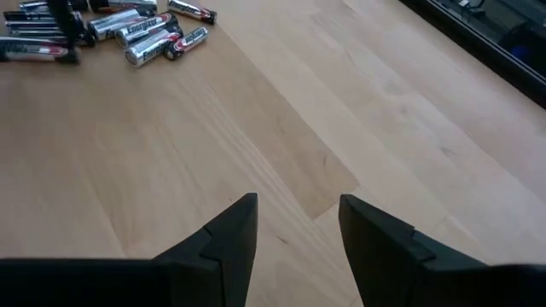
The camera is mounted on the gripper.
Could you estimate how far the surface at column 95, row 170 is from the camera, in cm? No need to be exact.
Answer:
15
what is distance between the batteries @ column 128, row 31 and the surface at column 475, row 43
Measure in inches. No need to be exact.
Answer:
16
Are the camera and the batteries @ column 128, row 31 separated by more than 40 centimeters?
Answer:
no
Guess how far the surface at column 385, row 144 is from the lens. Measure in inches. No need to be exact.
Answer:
9
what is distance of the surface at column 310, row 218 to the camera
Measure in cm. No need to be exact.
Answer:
17
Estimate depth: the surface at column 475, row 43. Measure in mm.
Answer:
360
